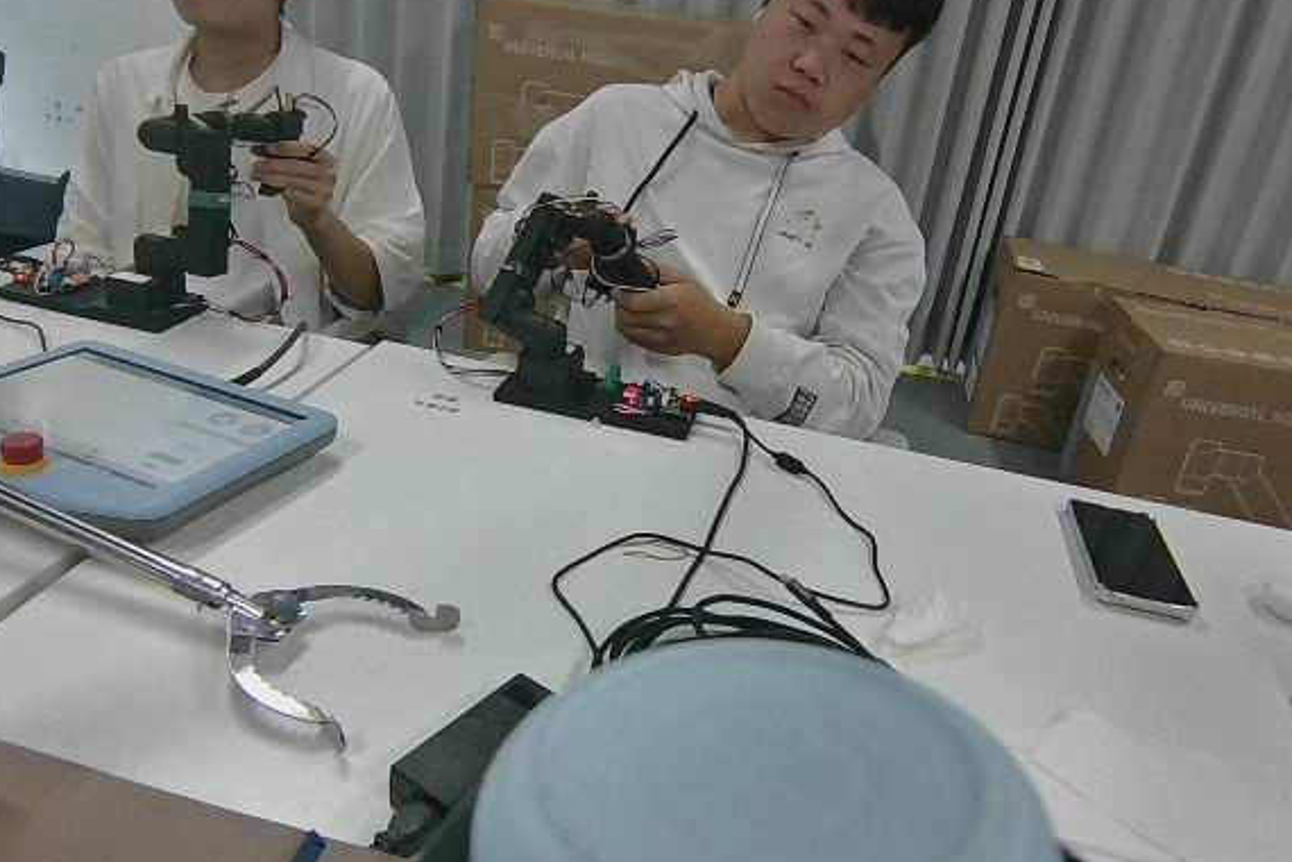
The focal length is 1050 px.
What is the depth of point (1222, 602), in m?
0.873
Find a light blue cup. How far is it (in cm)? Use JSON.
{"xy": [724, 799], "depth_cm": 11.5}
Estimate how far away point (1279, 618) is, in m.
0.858
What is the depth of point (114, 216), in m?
1.468
